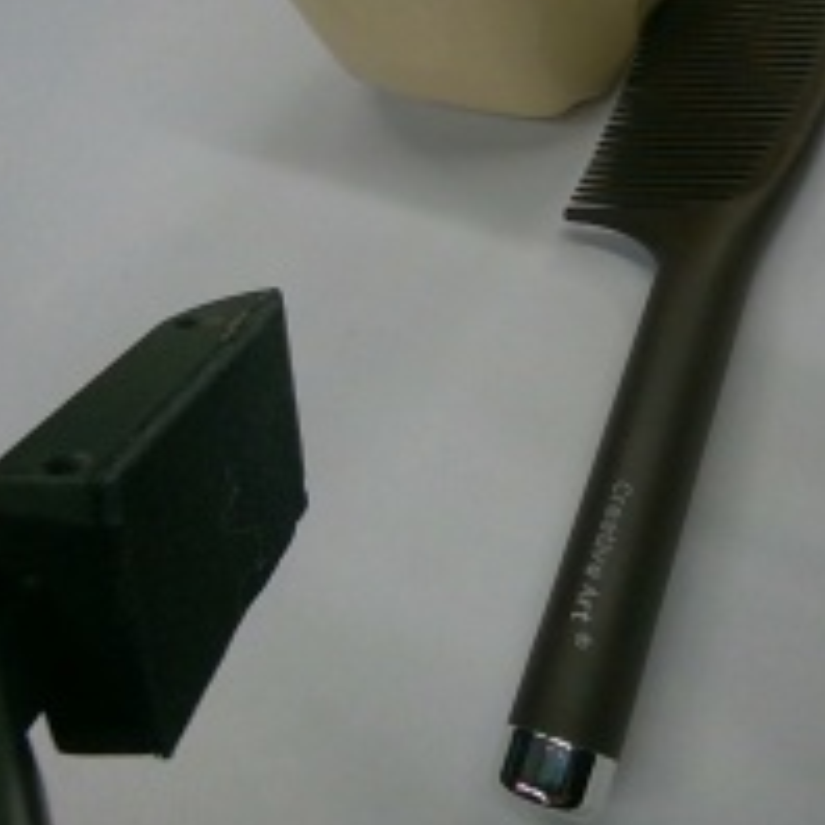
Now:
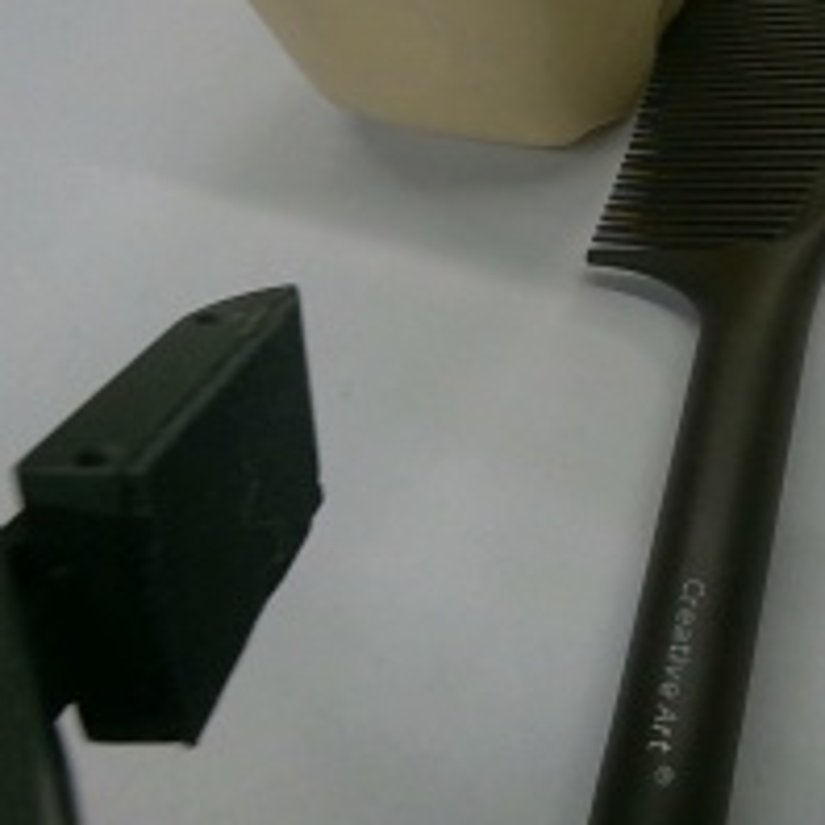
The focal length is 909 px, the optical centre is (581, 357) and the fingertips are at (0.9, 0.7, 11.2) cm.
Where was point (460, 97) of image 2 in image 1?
[459, 72]
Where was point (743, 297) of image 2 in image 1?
[693, 250]
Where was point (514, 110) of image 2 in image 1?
[506, 84]
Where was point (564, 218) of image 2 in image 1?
[549, 181]
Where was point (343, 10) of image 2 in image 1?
out of view
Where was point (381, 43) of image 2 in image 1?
[389, 21]
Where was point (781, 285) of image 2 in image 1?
[728, 239]
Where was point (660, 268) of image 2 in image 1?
[627, 224]
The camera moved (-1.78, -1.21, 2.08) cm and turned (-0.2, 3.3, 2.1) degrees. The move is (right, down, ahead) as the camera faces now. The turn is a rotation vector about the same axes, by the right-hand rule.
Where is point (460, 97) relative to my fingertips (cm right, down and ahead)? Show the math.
Same point in image 1: (459, 72)
Lens distortion: small
Corrected for the turn = (459, 72) rotated by (0.2, -3.3, -2.1) degrees = (394, 71)
Disparity in x = 394 - 460 = -66 px
Pixels from centre = 394 - 581 = -187 px
Depth = (focal length × move right - pixels from centre × move ahead) / disparity = (909 × (-1.78) - (-187) × 2.08) / (-66) = (-1618.02 - (-388.96)) / (-66) = -1229.06 / (-66) = 18.6 cm
Right of the camera = (x - centre x) × depth / focal length = (460 - 581) × 18.6 / 909 = -2.5 cm
Down from the camera = (y - centre y) × depth / focal length = (97 - 357) × 18.6 / 909 = -5.3 cm
From the fingertips = (right, down, depth) - fingertips = (-2.5, -5.3, 18.6) - (0.9, 0.7, 11.2) = (-3.4, -6.0, 7.4) cm
Between the fingers? no
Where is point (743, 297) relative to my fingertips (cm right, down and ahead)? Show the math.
Same point in image 1: (693, 250)
Lens distortion: small
Corrected for the turn = (693, 250) rotated by (0.2, -3.3, -2.1) degrees = (636, 244)
Disparity in x = 636 - 743 = -107 px
Pixels from centre = 636 - 581 = 55 px
Depth = (focal length × move right - pixels from centre × move ahead) / disparity = (909 × (-1.78) - 55 × 2.08) / (-107) = (-1618.02 - 114.4) / (-107) = -1732.42 / (-107) = 16.2 cm
Right of the camera = (x - centre x) × depth / focal length = (743 - 581) × 16.2 / 909 = 2.9 cm
Down from the camera = (y - centre y) × depth / focal length = (297 - 357) × 16.2 / 909 = -1.1 cm
From the fingertips = (right, down, depth) - fingertips = (2.9, -1.1, 16.2) - (0.9, 0.7, 11.2) = (2.0, -1.8, 5.0) cm
Between the fingers? no
